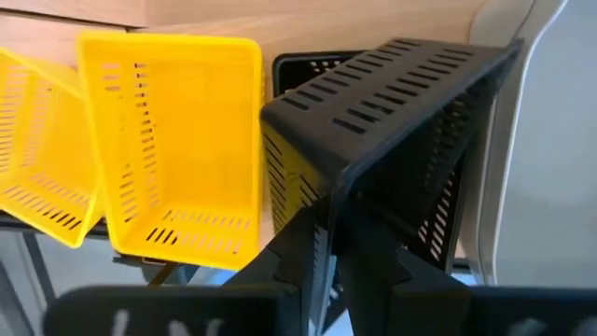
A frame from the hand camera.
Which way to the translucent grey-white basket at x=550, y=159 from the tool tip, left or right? right
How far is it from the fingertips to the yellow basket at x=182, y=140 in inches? 7.4 in
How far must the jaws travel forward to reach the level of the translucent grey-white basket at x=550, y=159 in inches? 4.4 in
